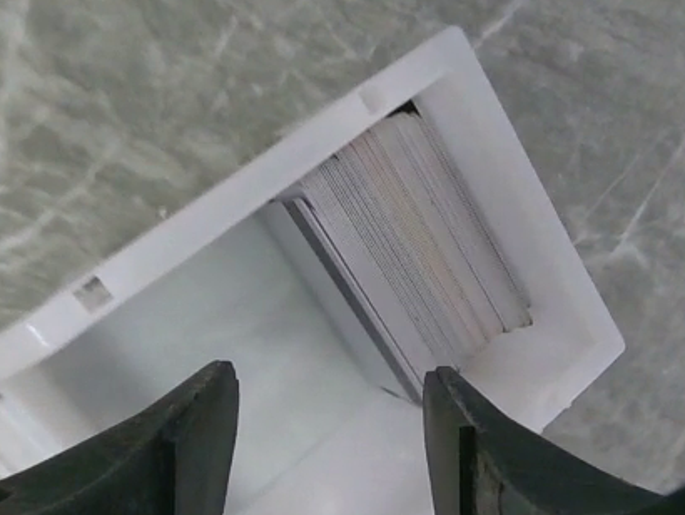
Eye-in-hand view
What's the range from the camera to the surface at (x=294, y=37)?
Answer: 0.253 m
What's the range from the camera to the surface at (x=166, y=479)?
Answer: 0.093 m
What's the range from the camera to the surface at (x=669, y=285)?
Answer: 0.328 m
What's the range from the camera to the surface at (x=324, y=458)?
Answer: 0.259 m
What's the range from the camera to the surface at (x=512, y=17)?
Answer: 0.287 m
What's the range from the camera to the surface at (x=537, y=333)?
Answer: 0.225 m
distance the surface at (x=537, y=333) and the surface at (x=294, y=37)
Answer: 0.141 m
